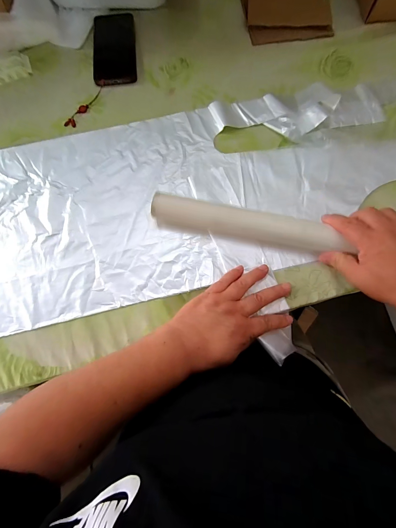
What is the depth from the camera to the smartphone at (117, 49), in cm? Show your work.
Edges: (112, 14), (115, 85)
Real size across the view ≈ 13.1 cm
Size in the image = √((115 - 112)² + (85 - 14)²) = 71 px
Focal length ≈ 260 px
Depth = focal length × real size / size in the image = 260 × 13.1 / 71 = 48.0 cm
